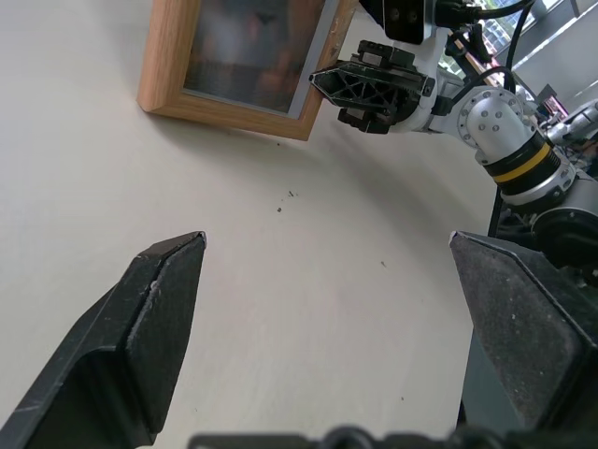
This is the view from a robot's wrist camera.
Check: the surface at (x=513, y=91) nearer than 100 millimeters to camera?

No.

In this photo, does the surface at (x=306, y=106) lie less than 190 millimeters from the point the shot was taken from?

No.

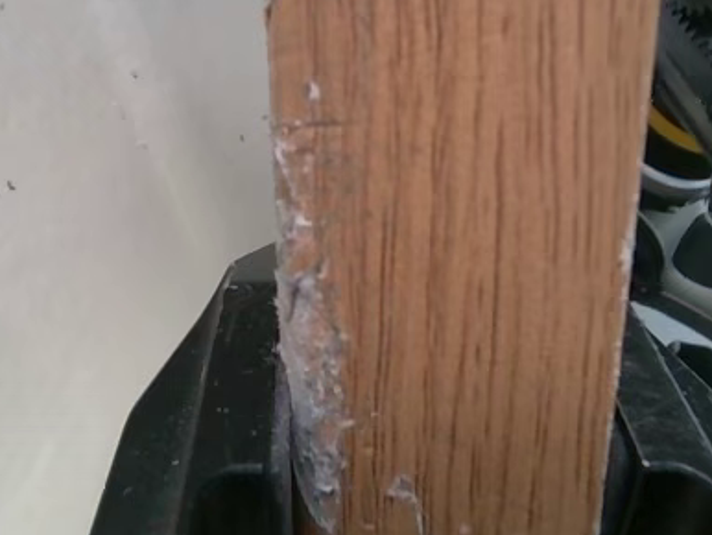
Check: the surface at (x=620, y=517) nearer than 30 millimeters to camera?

No.

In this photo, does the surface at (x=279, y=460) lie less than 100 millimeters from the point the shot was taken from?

Yes.

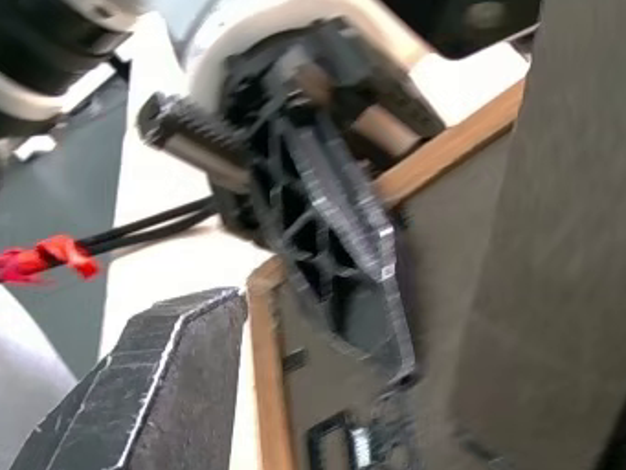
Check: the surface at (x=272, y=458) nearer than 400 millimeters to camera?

Yes.

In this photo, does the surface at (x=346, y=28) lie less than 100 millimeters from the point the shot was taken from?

No.

